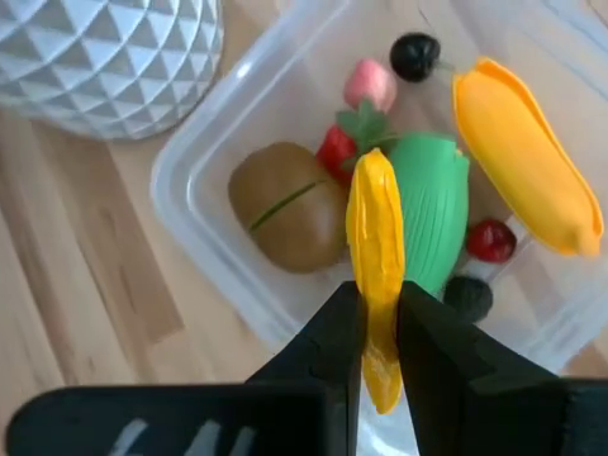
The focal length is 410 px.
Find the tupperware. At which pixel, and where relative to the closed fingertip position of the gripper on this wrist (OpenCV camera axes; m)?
[190,160], offset (-0.070, -0.048, 0.076)

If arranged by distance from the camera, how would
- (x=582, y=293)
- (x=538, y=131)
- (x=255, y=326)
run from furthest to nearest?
(x=255, y=326)
(x=582, y=293)
(x=538, y=131)

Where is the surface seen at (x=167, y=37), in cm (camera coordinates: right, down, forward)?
(-6.4, -9.1, 20.2)

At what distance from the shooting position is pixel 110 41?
180mm

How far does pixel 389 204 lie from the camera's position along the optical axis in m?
0.095

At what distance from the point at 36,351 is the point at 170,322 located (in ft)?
0.311

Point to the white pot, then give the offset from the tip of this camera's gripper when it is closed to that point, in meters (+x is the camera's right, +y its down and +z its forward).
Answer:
(90, 57), offset (-0.110, -0.090, 0.073)

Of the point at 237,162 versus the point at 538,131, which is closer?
the point at 538,131

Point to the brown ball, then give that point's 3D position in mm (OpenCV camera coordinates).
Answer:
(289, 222), at (-6, -2, 185)

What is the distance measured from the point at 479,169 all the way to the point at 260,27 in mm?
153

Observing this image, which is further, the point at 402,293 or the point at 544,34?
the point at 544,34

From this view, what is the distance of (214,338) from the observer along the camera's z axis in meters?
0.241

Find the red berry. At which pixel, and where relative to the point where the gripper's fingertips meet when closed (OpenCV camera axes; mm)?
(336, 150), offset (-5, -56, 89)

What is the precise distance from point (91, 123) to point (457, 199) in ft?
0.619

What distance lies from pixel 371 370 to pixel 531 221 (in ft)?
0.366

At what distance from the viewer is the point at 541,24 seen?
0.205m

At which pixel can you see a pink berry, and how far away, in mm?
(371, 84), 195 mm

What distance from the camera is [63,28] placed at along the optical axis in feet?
0.537

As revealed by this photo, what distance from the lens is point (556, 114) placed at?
19.9cm

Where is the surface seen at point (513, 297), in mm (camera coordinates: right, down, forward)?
(107, 35, 200)

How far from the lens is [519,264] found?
7.87 inches

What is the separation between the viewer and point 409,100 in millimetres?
220
